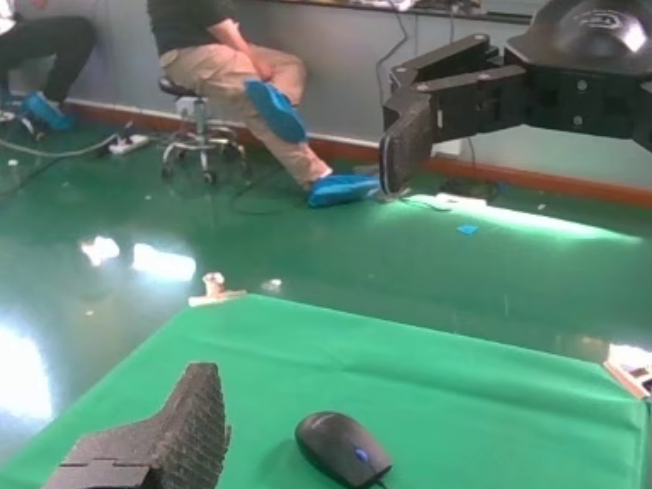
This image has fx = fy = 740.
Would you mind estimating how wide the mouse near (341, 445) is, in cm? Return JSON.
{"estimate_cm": 6}

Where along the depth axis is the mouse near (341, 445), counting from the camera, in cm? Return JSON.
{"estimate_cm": 74}

